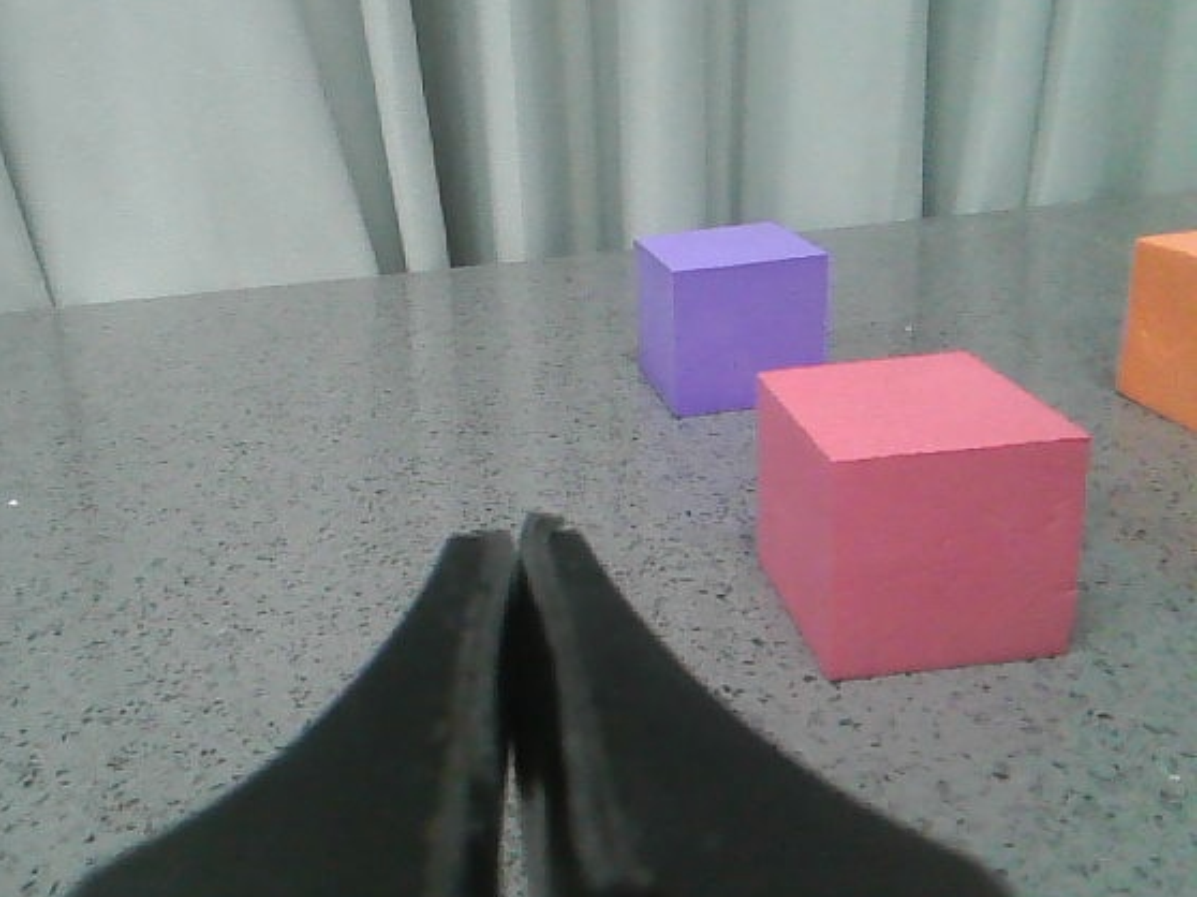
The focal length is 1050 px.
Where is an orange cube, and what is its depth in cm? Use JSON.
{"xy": [1165, 327], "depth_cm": 36.9}
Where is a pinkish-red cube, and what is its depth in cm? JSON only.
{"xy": [919, 509], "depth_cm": 24.1}
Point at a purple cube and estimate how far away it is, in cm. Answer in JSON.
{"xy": [730, 312], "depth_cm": 39.8}
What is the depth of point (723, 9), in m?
0.657
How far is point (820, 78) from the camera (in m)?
0.651
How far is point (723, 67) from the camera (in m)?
0.670
